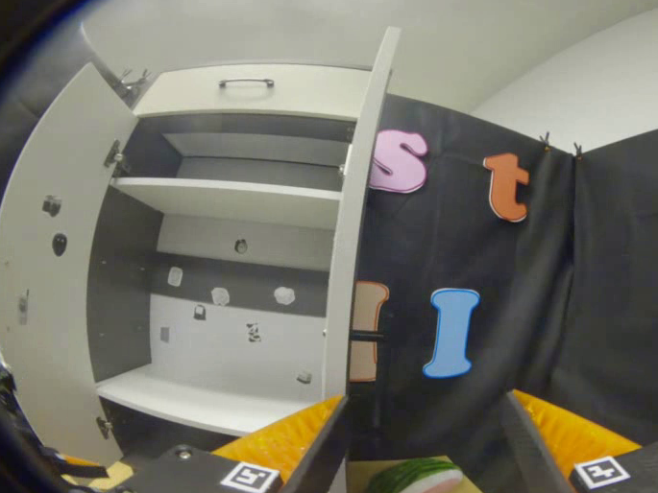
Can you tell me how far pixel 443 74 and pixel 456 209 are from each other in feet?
6.437

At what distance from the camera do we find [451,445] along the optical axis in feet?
2.502

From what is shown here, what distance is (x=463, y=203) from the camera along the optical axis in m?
0.877

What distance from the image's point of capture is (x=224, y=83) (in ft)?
1.711

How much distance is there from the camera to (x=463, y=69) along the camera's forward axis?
6.289 feet

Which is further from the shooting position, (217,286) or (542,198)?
(542,198)

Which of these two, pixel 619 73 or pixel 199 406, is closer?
pixel 199 406

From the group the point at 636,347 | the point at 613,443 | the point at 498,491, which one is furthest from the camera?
the point at 498,491

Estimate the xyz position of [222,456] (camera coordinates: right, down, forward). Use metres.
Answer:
(-0.048, 0.084, 0.086)

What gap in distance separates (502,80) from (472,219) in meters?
1.991

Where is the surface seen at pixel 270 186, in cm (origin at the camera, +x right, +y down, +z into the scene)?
(-9.6, -10.6, 47.6)

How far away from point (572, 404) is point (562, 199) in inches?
33.58

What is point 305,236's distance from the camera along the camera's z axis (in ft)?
2.494

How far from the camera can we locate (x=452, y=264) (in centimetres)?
84.4

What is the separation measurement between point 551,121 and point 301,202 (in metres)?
1.642

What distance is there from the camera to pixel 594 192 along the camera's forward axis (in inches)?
31.33

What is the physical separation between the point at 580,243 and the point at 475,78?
1.976m

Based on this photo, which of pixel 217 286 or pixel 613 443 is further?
pixel 217 286

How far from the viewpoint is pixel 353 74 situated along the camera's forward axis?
1.785 feet

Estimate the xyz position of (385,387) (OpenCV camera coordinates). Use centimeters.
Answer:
(14.1, 45.7, 79.0)

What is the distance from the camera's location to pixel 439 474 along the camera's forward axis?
18.68 inches

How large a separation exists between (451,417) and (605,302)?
0.663m

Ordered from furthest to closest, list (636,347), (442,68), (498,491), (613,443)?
(442,68)
(498,491)
(636,347)
(613,443)
